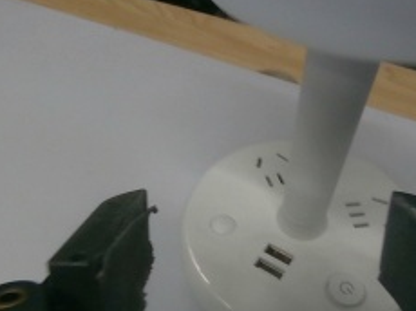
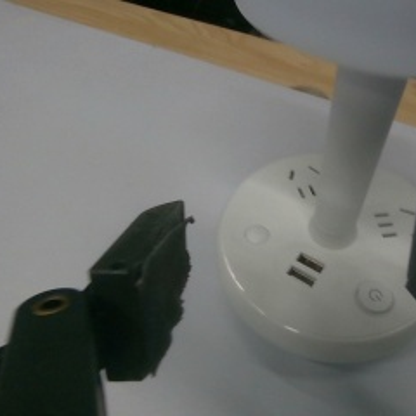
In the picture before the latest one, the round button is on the right.
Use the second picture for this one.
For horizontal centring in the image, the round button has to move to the left.
